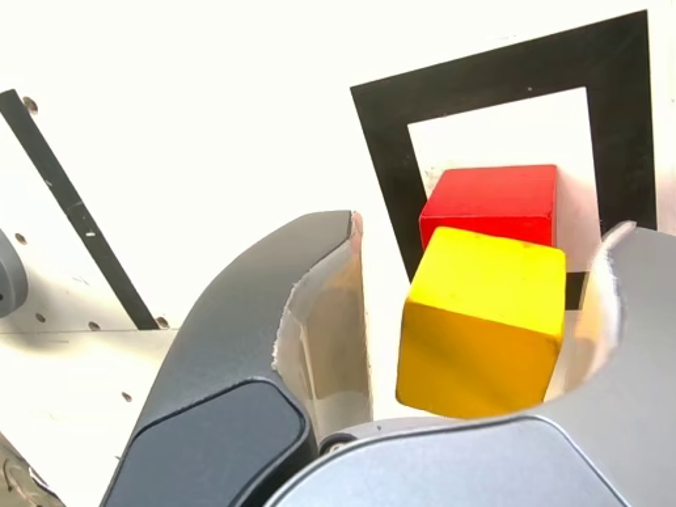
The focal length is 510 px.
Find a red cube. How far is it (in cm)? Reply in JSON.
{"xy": [490, 201], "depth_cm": 16.4}
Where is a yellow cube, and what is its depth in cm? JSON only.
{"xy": [485, 305], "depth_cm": 13.1}
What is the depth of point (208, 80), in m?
0.209
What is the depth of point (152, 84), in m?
0.220
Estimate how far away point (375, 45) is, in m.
0.179
